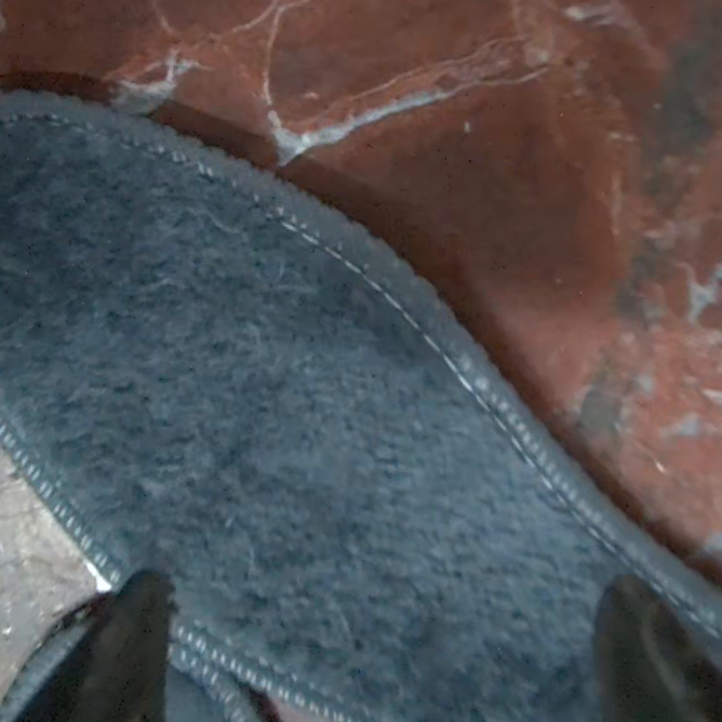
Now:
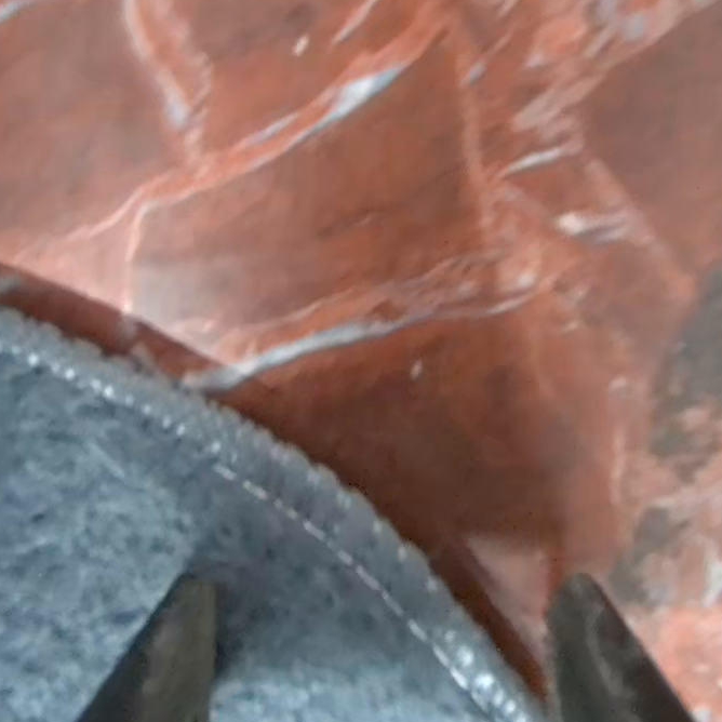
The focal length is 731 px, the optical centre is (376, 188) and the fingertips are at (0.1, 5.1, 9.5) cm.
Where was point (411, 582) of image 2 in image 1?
[423, 302]
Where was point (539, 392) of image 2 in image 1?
[556, 144]
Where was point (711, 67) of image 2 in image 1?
out of view
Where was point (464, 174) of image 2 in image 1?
out of view
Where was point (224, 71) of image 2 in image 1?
out of view
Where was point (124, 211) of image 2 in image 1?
[268, 11]
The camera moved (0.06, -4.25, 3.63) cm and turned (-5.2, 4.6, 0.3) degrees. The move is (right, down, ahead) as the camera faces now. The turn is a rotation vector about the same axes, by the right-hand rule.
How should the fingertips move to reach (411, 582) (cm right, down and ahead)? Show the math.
Match in image 1: (423, 302)
Lens distortion: small
With the camera's turn undone = (423, 302) rotated by (5.2, -4.6, -0.3) degrees = (364, 235)
Shift in y = 235 − 582 = -347 px
Pixels from centre = 235 − 188 = 47 px
Depth = (focal length × move down − pixels from centre × move ahead) / shift = (731 × (-4.25) − 47 × 3.63) / (-347) = (-3106.75 − 170.61) / (-347) = -3277.36 / (-347) = 9.4 cm
Right of the camera ≈ 0.4 cm
Down from the camera ≈ 4.8 cm
From the fingertips = (right, down, depth) − fingertips = (0.4, 4.8, 9.4) − (0.1, 5.1, 9.5) = (0.3, -0.3, -0.1) cm
Would the fingertips close on that exact spot? yes
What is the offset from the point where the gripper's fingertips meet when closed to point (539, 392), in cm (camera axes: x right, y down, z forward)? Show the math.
Match in image 1: (556, 144)
Lens distortion: small
With the camera's turn undone = (556, 144) rotated by (5.2, -4.6, -0.3) degrees = (496, 77)
Shift in y = 77 − 392 = -315 px
Pixels from centre = 77 − 188 = -111 px
Depth = (focal length × move down − pixels from centre × move ahead) / shift = (731 × (-4.25) − (-111) × 3.63) / (-315) = (-3106.75 − (-402.93)) / (-315) = -2703.82 / (-315) = 8.6 cm
Right of the camera ≈ 1.9 cm
Down from the camera ≈ 2.2 cm
From the fingertips = (right, down, depth) − fingertips = (1.9, 2.2, 8.6) − (0.1, 5.1, 9.5) = (1.8, -2.9, -0.9) cm
Would the fingertips close on that exact spot? no
